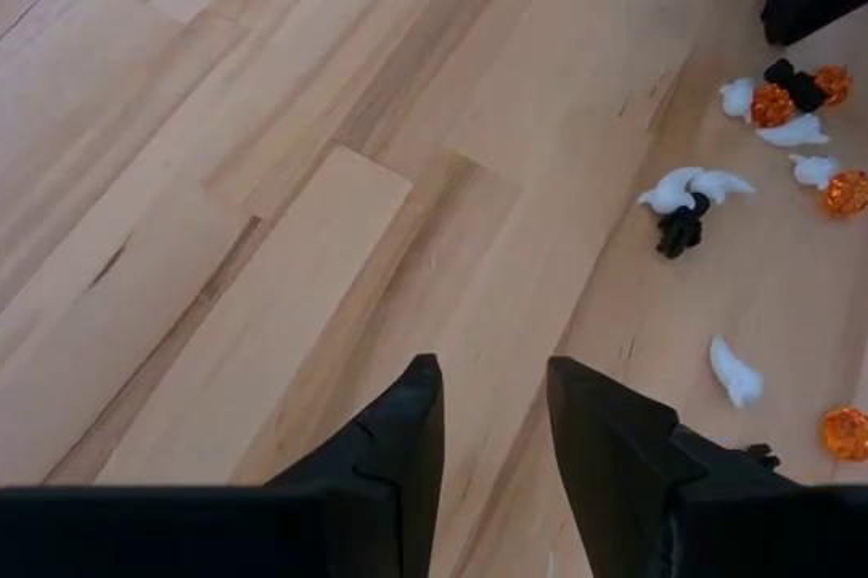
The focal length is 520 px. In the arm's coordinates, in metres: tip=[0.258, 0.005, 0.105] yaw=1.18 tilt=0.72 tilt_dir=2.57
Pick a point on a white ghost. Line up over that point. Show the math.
White ghost: pixel (738, 378)
Going straight down, the gripper lands at: (440, 435)
Gap right in the picture ≈ 0.132 m
Gap up in the picture ≈ 0.025 m
Picture right, in the arm's axes = (cos(yaw), sin(yaw)) = (cos(1.18), sin(1.18)) = (0.381, 0.925)
Picture up, in the arm's axes = (-sin(yaw), cos(yaw)) = (-0.925, 0.381)
Move = gap right × picture right + gap up × picture up = 0.132 × (0.381, 0.925) + 0.025 × (-0.925, 0.381) = (0.027, 0.132) m
Target = tip + move = (0.258, 0.005) + (0.027, 0.132) = (0.285, 0.137) m
Distance to move = √(0.027² + 0.132²) = 0.135 m
Lined up before the move (within 0.02 m)? 0.135 ≥ 0.02, so no
